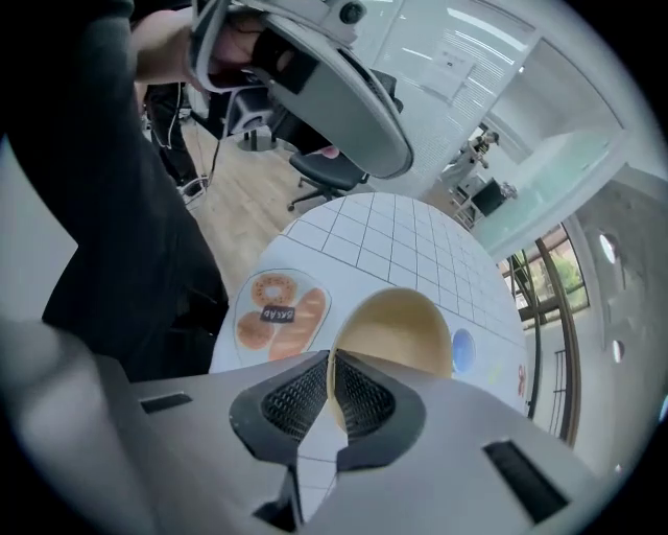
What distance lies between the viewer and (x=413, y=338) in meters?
0.13

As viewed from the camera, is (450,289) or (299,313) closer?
(299,313)

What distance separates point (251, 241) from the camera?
41.07 inches

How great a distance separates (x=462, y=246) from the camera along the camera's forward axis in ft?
1.51

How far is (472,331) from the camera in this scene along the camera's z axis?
303mm

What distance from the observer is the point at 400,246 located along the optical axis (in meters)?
0.35

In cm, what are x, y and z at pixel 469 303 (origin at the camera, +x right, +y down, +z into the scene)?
(35.7, 8.2, 34.1)

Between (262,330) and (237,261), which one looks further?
(237,261)

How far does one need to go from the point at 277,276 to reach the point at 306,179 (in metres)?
1.50

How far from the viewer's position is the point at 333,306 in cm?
24.4

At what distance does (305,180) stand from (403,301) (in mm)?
1637

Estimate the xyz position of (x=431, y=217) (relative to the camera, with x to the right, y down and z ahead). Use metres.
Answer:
(0.326, -0.187, 0.469)

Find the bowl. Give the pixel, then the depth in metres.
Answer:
(402, 327), 0.133 metres

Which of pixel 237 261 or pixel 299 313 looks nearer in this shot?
pixel 299 313

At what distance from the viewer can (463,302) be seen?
33.6cm

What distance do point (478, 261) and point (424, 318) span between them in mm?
558

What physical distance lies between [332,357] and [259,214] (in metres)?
1.34

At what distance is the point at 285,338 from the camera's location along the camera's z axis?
0.669 feet
